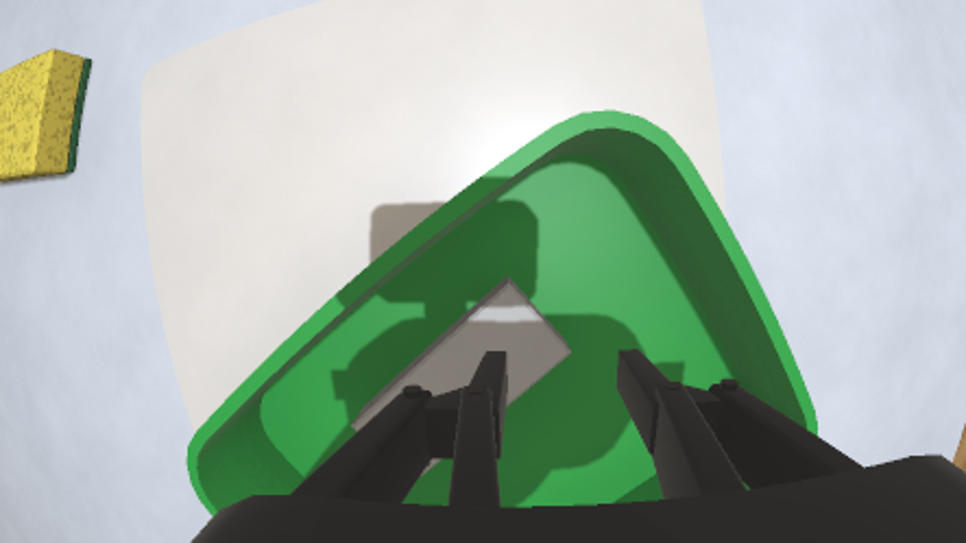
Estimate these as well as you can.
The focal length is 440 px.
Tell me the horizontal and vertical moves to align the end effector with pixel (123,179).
Shift 21.2 centimeters to the left and 8.2 centimeters up.
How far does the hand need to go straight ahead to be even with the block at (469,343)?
It's 1.9 centimeters.
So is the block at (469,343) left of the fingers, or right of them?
Left!
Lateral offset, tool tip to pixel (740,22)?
Maybe 8.5 centimeters to the right.
